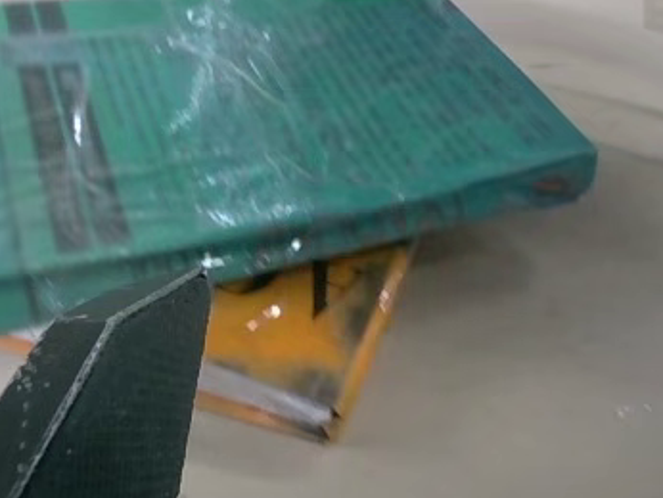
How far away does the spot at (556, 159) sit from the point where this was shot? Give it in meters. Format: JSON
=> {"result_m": 0.278}
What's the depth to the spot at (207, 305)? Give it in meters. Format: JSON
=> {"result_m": 0.107}
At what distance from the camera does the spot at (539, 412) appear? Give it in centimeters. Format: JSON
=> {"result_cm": 24.8}
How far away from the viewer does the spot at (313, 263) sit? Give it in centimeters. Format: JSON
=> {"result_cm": 27.3}
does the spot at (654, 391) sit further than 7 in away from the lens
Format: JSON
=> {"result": true}
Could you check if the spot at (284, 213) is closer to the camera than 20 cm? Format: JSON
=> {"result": false}
